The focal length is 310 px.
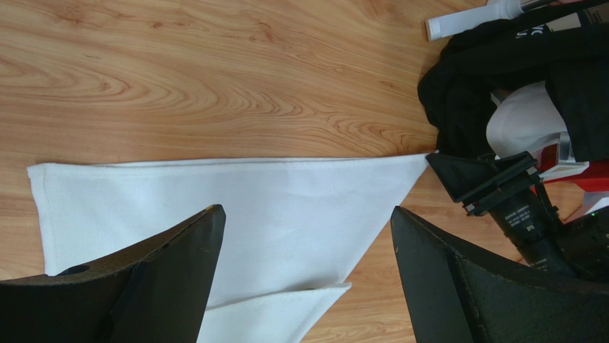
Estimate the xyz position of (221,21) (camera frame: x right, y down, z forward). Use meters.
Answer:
(-0.093, -0.164, 0.328)

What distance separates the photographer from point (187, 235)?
10.5 cm

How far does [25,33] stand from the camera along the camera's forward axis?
25.9 centimetres

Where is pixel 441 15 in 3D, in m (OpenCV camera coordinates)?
(0.204, -0.243, 0.470)

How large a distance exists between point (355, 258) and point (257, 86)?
26.7 cm

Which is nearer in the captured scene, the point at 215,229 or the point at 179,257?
the point at 179,257

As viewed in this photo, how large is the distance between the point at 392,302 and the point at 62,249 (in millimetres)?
431

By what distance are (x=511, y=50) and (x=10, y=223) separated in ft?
1.802

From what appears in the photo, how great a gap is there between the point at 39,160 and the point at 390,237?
425 mm

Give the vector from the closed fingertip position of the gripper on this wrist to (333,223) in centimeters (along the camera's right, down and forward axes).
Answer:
(3.4, 4.6, 26.7)

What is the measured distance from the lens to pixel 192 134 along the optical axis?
0.327 meters

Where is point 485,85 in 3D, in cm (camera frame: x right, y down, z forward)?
(26.9, -13.5, 46.7)

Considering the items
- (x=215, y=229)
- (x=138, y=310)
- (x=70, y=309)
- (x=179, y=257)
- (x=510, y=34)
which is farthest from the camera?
(x=510, y=34)

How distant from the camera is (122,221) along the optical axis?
11.95 inches

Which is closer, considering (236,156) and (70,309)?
(70,309)

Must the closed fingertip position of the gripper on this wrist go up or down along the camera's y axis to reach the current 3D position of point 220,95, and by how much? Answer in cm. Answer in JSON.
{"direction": "up", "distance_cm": 10.5}

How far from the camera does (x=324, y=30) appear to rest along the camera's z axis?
1.262 ft

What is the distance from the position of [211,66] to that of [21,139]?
0.180 metres

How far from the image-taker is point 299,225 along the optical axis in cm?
39.4

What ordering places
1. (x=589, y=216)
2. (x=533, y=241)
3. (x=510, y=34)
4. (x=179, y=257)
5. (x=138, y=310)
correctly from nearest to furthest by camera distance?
1. (x=138, y=310)
2. (x=179, y=257)
3. (x=589, y=216)
4. (x=533, y=241)
5. (x=510, y=34)

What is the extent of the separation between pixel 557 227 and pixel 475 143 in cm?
16.5

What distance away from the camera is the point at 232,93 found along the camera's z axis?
34.1 centimetres

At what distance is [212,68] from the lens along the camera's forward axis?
0.329 m

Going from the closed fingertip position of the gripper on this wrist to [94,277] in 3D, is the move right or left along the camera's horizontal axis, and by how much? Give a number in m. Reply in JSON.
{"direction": "left", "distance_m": 0.045}

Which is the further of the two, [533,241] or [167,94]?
[533,241]

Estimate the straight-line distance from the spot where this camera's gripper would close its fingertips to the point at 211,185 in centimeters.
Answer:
21.8

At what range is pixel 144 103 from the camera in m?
0.304
